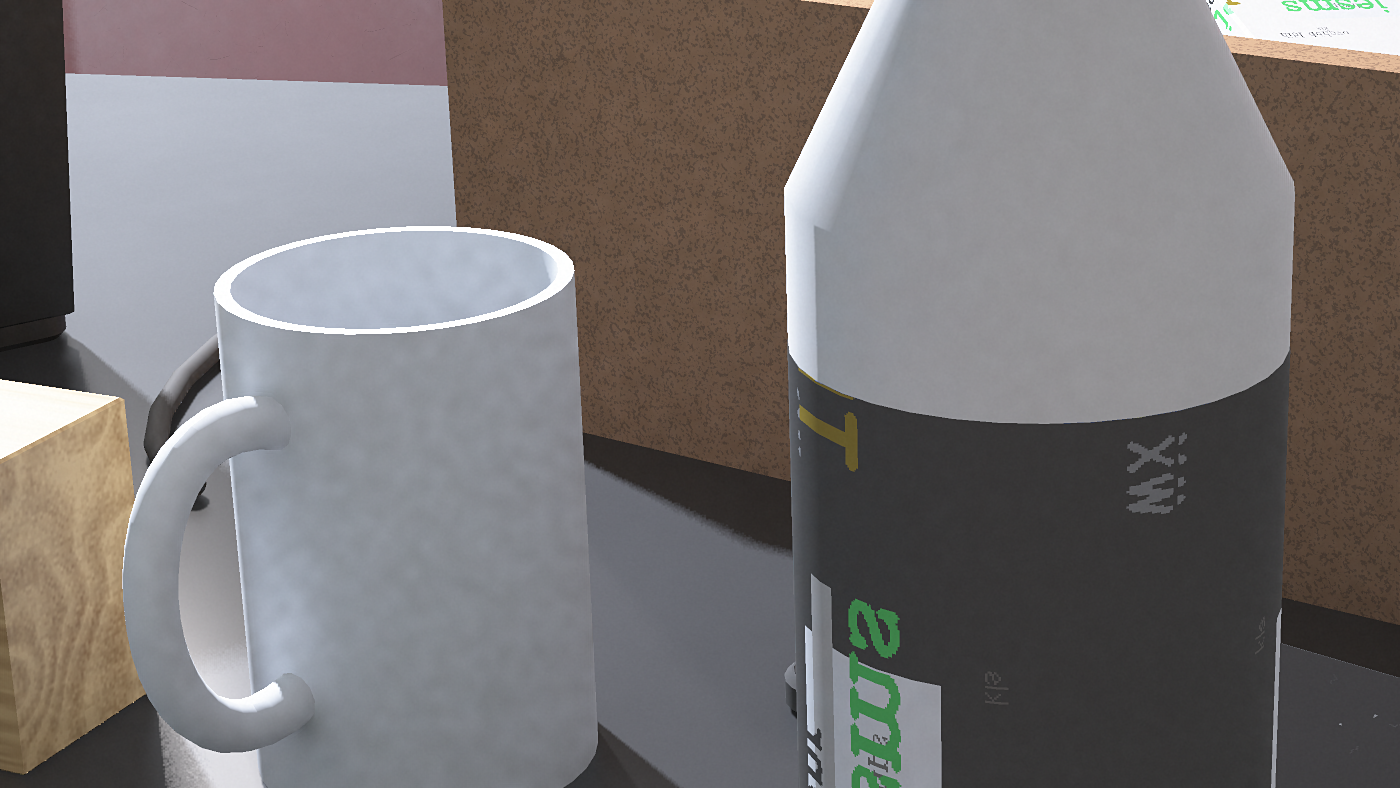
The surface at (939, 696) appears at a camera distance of 396 mm.
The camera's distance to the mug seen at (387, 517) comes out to 540 mm.
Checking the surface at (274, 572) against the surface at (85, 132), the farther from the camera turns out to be the surface at (85, 132).
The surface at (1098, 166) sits 373 mm from the camera.
